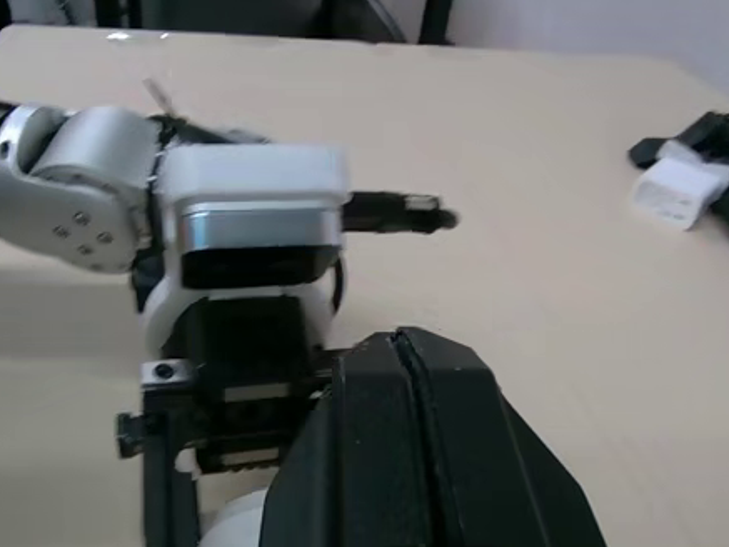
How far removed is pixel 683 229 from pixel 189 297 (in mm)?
439

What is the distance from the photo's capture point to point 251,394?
0.632 ft

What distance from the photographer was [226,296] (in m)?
0.206

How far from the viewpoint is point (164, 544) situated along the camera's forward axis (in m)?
0.178

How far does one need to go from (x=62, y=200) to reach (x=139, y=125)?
0.046 m

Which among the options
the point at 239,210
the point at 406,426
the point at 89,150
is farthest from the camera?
the point at 89,150

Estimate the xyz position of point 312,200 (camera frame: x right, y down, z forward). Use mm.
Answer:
(-14, -20, 180)

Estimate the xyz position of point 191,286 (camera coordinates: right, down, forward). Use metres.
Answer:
(-0.053, 0.004, 0.197)

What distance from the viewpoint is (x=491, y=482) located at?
0.062 m

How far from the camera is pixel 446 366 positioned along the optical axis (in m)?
0.076

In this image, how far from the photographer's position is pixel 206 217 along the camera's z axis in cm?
17.2

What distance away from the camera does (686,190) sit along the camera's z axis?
495 millimetres

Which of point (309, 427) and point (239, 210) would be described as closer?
point (309, 427)

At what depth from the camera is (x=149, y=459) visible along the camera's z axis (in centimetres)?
19.7

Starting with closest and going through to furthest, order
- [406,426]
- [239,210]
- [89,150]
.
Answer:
1. [406,426]
2. [239,210]
3. [89,150]

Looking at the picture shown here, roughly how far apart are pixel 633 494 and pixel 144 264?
0.792 ft

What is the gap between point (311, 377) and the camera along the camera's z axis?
20.0 centimetres

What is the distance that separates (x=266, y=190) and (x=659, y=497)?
242 mm

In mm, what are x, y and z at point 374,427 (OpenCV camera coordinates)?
(1, 16, 67)

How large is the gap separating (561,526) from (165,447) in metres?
0.161

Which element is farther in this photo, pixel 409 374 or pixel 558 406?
pixel 558 406

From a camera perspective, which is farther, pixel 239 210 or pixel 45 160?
pixel 45 160

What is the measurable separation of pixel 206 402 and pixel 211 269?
4.2 cm
